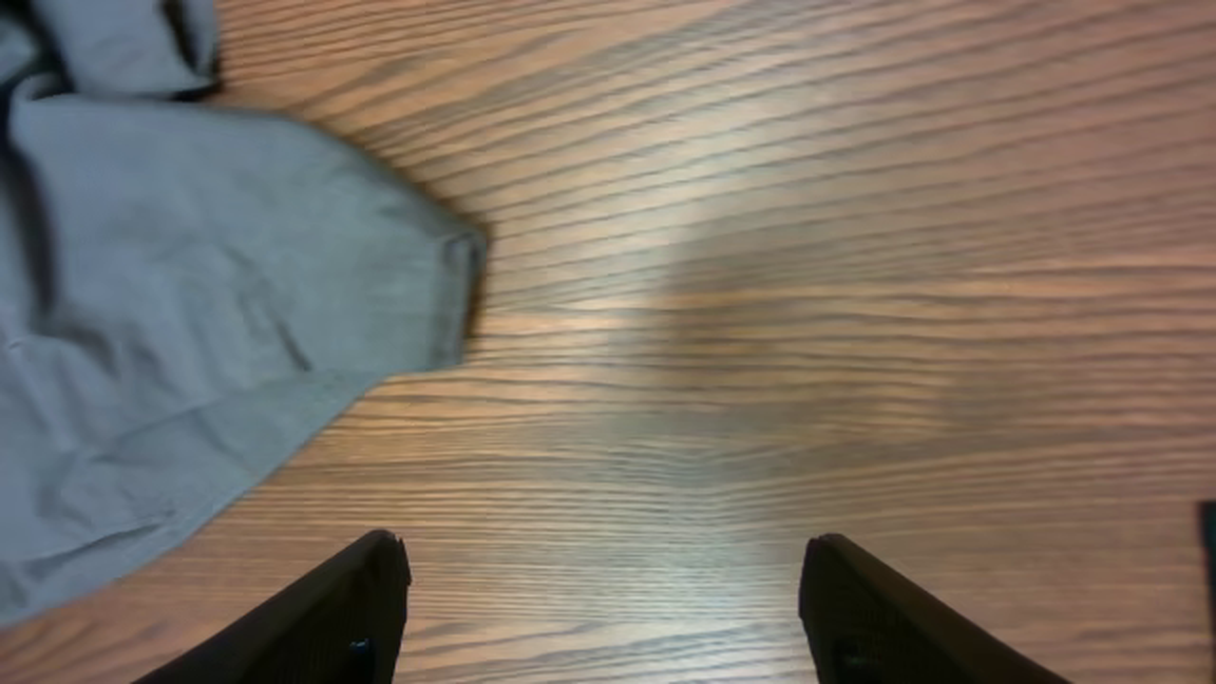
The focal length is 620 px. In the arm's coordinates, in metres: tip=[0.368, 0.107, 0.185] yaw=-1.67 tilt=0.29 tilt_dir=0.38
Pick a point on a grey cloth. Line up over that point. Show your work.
Grey cloth: at (234, 274)
Going straight down, the gripper lands at: (661, 343)
Offset right in the picture ≈ -0.218 m
Offset up in the picture ≈ 0.028 m
Picture right, in the arm's axes = (cos(yaw), sin(yaw)) = (cos(-1.67), sin(-1.67)) = (-0.099, -0.995)
Picture up, in the arm's axes = (-sin(yaw), cos(yaw)) = (0.995, -0.099)
Move = offset right * picture right + offset up * picture up = -0.218 * (-0.099, -0.995) + 0.028 * (0.995, -0.099) = (0.049, 0.214) m
Target = tip + move = (0.368, 0.107) + (0.049, 0.214) = (0.417, 0.321) m
Length of the move = sqrt(0.049^2 + 0.214^2) = 0.220 m
Already lined up (within 0.02 m)? 0.220 >= 0.02, so no
